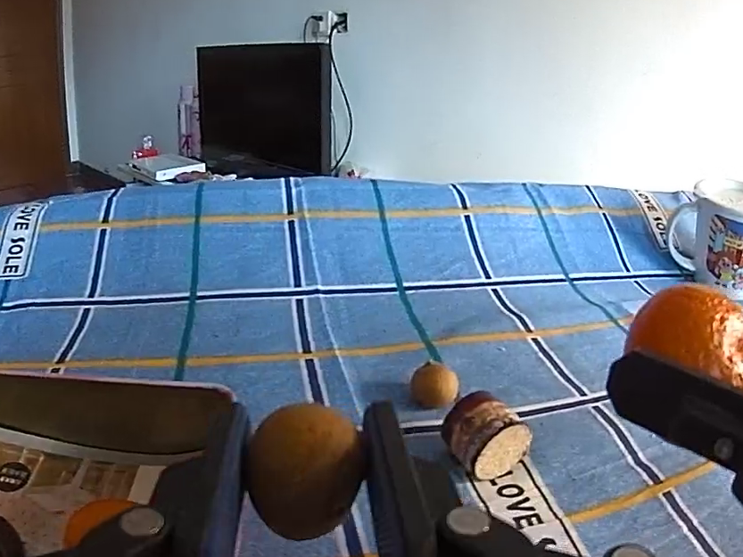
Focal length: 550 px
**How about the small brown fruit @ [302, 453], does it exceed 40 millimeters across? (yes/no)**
no

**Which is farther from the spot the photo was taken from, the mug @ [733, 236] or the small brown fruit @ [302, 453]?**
mug

